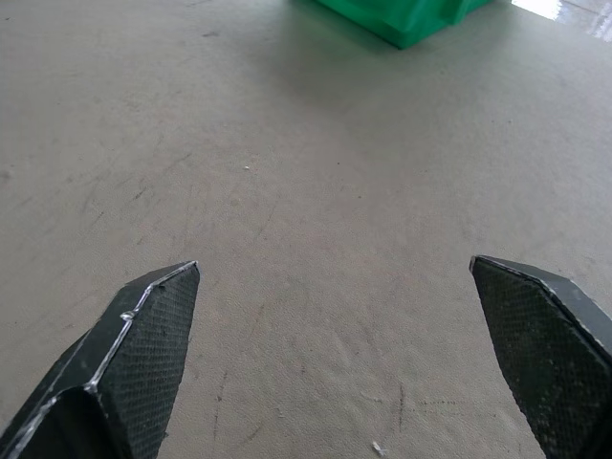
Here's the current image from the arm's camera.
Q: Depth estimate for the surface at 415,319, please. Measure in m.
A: Approximately 0.121 m
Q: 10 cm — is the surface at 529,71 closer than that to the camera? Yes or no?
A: No
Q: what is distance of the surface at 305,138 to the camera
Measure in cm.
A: Approximately 16.6 cm
